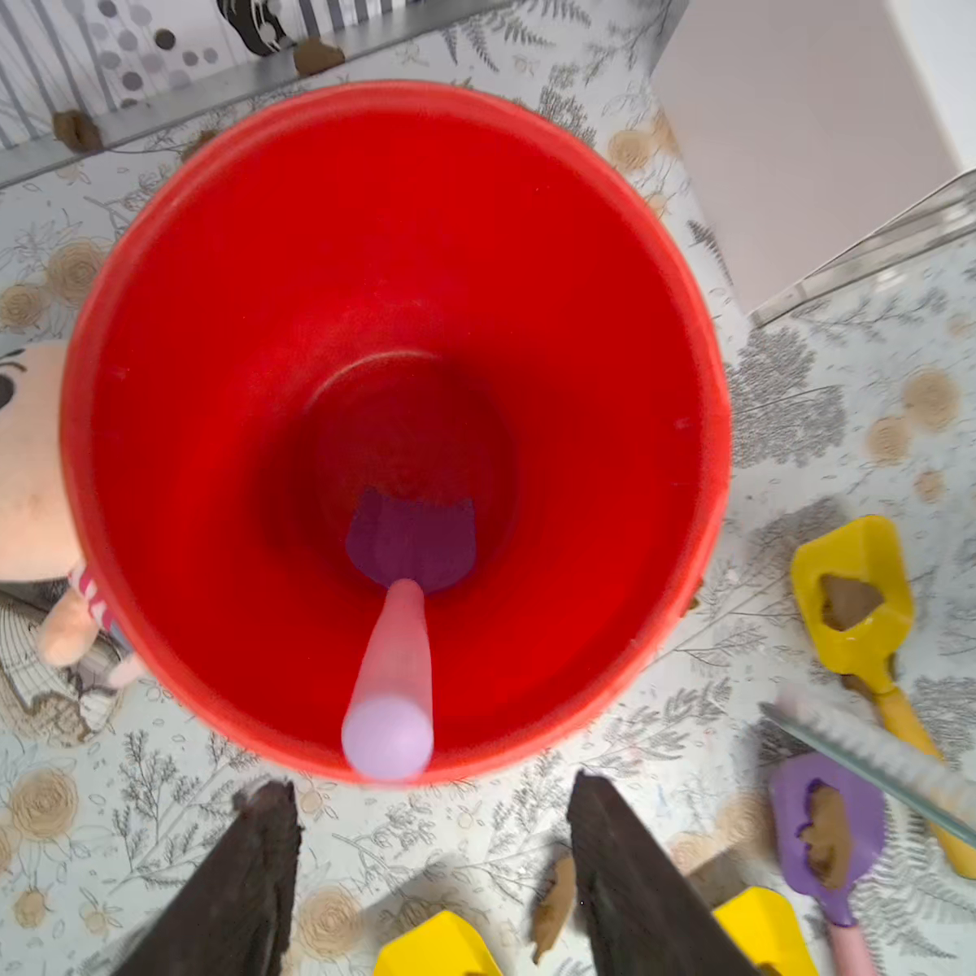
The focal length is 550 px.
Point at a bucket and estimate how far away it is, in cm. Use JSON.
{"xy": [227, 294], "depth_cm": 20.8}
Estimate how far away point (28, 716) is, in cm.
30.6
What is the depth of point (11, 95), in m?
0.331
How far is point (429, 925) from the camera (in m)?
0.314
